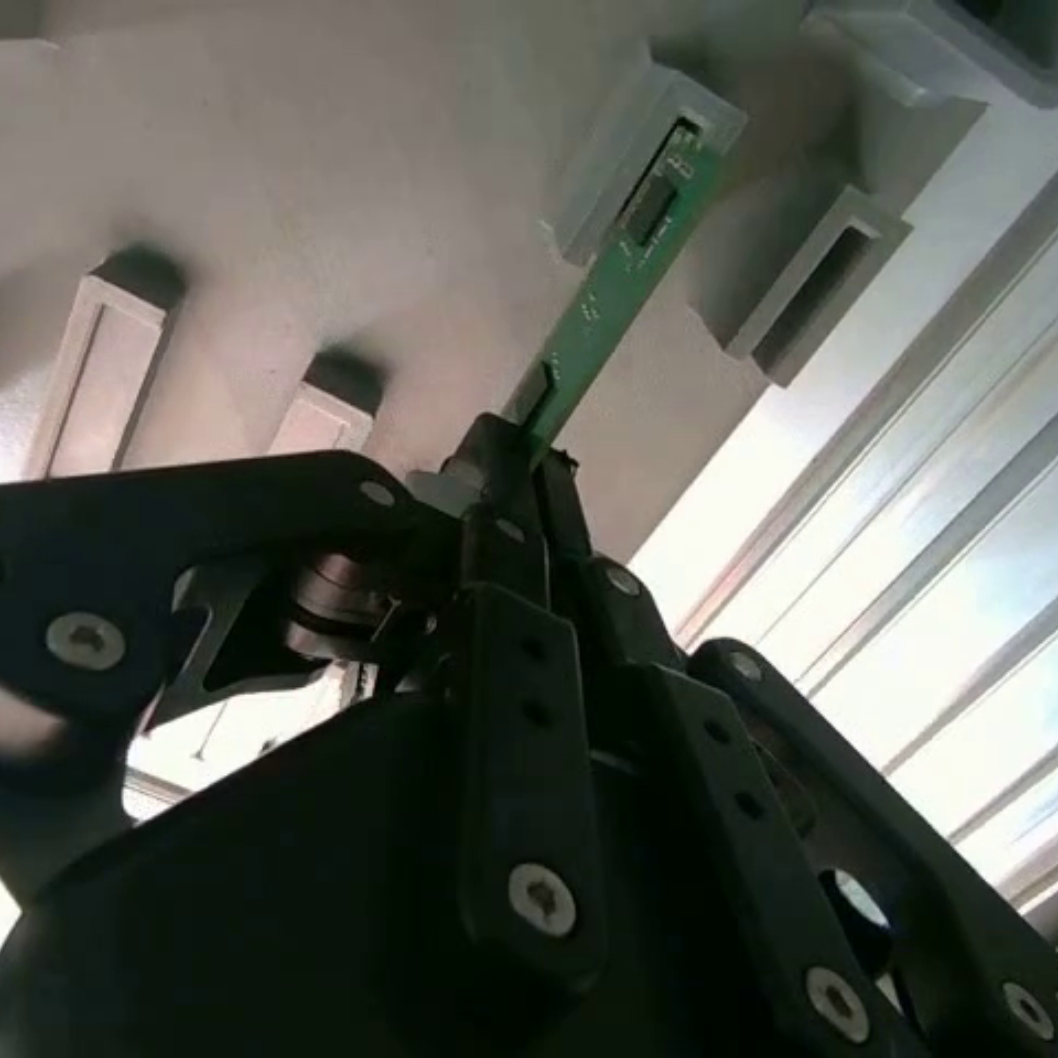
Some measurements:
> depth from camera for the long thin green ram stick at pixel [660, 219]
15.2 centimeters
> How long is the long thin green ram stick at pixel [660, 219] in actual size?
5.7 centimeters
